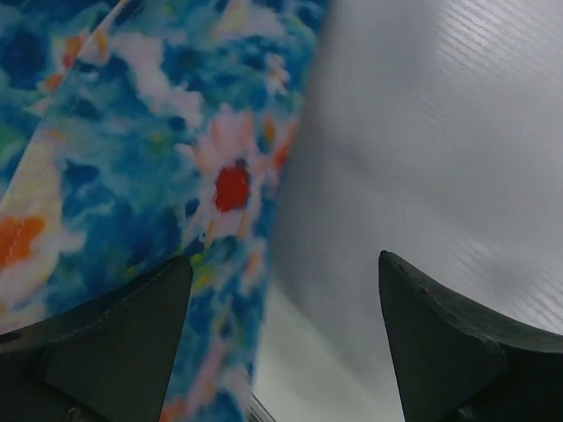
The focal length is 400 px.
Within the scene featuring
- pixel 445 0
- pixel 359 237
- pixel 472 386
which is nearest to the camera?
pixel 472 386

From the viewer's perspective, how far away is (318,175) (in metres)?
0.241

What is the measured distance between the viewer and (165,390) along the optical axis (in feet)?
0.399

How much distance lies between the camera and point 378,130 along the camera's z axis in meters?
0.214

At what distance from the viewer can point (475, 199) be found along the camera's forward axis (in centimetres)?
19.2

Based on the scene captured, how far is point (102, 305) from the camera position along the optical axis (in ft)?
0.317

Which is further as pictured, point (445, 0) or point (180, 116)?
point (445, 0)

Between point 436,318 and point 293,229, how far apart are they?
0.581ft

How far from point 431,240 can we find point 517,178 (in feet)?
0.169

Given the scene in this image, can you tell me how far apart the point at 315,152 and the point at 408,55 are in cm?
7.4

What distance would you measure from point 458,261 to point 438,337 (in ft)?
0.431

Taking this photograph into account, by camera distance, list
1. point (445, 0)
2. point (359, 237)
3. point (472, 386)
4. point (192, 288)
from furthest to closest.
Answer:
point (359, 237) → point (445, 0) → point (192, 288) → point (472, 386)

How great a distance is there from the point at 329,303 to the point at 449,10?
0.176 m

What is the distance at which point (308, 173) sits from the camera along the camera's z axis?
0.804 feet

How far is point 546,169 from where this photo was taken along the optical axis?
0.172 m

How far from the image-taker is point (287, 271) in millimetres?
271

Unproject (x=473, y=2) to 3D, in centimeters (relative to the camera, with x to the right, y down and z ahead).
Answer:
(8.7, -9.4, 17.6)

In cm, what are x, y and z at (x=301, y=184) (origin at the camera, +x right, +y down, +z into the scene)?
(1.3, -1.6, 25.0)

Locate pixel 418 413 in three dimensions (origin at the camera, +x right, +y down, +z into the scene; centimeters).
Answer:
(3.5, 5.2, 10.0)

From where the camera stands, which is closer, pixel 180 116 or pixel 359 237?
pixel 180 116

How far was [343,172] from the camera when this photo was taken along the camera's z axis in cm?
23.1

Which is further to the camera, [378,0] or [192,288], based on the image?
[378,0]
